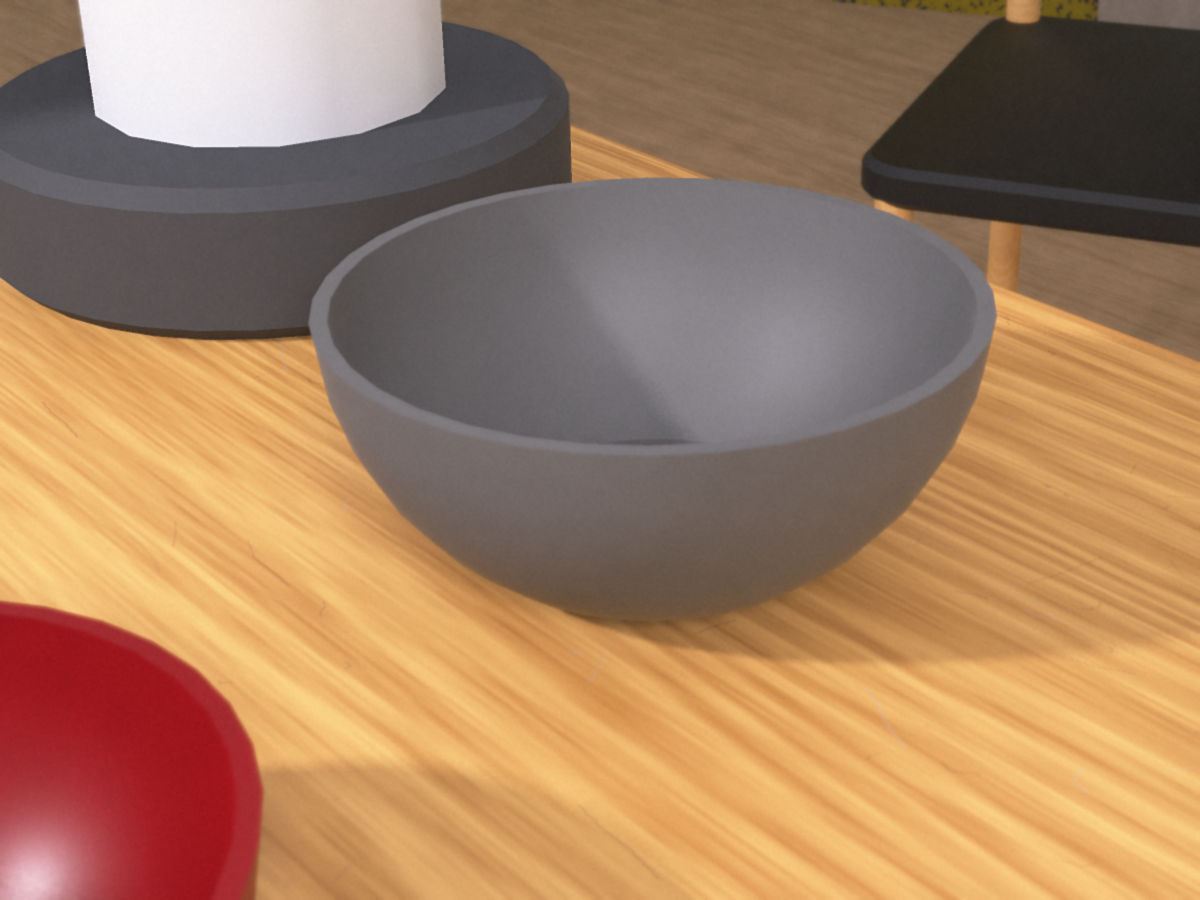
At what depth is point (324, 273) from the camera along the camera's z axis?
16.72 inches

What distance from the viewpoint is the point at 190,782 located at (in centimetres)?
24.6

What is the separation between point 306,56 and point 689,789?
212mm

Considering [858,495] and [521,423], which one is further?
[521,423]

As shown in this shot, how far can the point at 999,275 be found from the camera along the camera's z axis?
1.79m

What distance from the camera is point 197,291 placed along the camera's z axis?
0.42 metres

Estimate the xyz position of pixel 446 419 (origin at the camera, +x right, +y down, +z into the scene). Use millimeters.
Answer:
(-23, -4, 291)

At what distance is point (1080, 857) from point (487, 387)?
0.15 m

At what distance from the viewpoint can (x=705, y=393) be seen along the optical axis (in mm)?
378

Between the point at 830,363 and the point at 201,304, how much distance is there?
0.14 meters

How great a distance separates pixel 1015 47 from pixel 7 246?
1.30 meters

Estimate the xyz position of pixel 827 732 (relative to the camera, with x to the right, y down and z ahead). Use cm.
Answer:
(3.5, 4.3, 30.1)

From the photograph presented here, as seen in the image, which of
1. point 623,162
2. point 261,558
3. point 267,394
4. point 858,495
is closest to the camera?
point 858,495

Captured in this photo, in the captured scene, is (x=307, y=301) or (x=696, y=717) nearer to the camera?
(x=696, y=717)

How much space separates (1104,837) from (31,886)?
0.480 ft

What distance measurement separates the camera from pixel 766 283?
37.6cm

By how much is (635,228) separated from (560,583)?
0.10 m

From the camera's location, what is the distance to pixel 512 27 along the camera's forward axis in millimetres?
3357

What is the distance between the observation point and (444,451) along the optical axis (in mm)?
291

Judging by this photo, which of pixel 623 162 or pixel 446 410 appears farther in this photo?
pixel 623 162

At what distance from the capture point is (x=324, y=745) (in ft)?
0.99

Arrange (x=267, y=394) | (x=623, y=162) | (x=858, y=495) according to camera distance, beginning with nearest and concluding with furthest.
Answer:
(x=858, y=495), (x=267, y=394), (x=623, y=162)

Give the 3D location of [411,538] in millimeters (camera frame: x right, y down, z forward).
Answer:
(-34, 16, 356)
